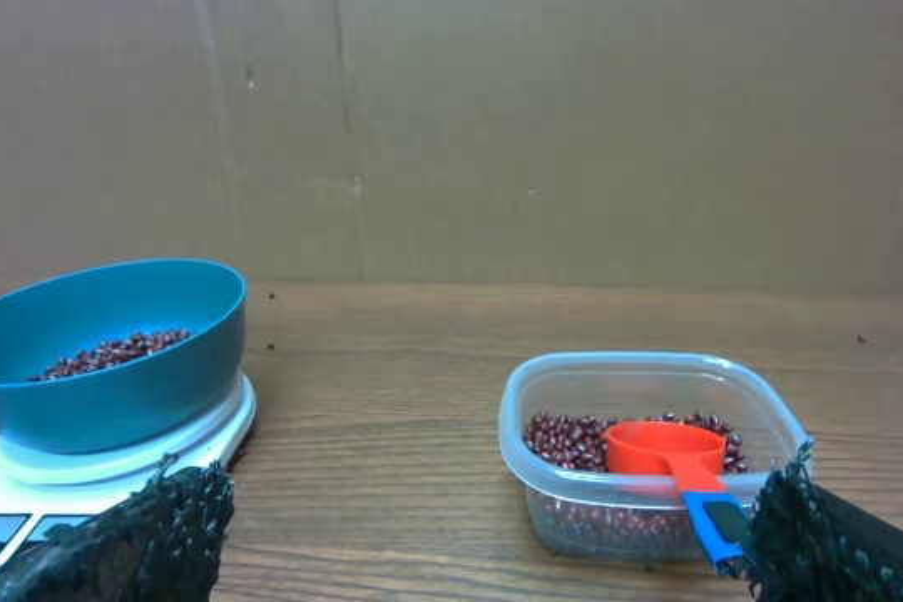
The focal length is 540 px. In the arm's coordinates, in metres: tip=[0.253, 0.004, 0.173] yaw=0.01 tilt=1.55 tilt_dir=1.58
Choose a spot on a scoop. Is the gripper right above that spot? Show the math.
Scoop: pixel (674, 457)
Going straight down, the gripper lands: below the picture
Gap right in the picture ≈ 0.088 m
Gap up in the picture ≈ 0.137 m
Picture right, in the arm's axes = (cos(yaw), sin(yaw)) = (cos(0.01), sin(0.01)) = (1.000, 0.010)
Picture up, in the arm's axes = (-sin(yaw), cos(yaw)) = (-0.010, 1.000)
Move = gap right × picture right + gap up × picture up = 0.088 × (1.000, 0.010) + 0.137 × (-0.010, 1.000) = (0.087, 0.138) m
Target = tip + move = (0.253, 0.004) + (0.087, 0.138) = (0.340, 0.142) m
Distance to move = √(0.087² + 0.138²) = 0.163 m
Lined up (within 0.02 m)? 0.163 ≥ 0.02, so no
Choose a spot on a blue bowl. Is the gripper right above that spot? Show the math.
Blue bowl: pixel (97, 410)
Going straight down, the gripper lands: below the picture
Gap right in the picture ≈ -0.214 m
Gap up in the picture ≈ 0.162 m
Picture right, in the arm's axes = (cos(yaw), sin(yaw)) = (cos(0.01), sin(0.01)) = (1.000, 0.010)
Picture up, in the arm's axes = (-sin(yaw), cos(yaw)) = (-0.010, 1.000)
Move = gap right × picture right + gap up × picture up = -0.214 × (1.000, 0.010) + 0.162 × (-0.010, 1.000) = (-0.216, 0.160) m
Target = tip + move = (0.253, 0.004) + (-0.216, 0.160) = (0.037, 0.164) m
Distance to move = √((-0.216)² + 0.160²) = 0.269 m
Lined up (within 0.02 m)? 0.269 ≥ 0.02, so no
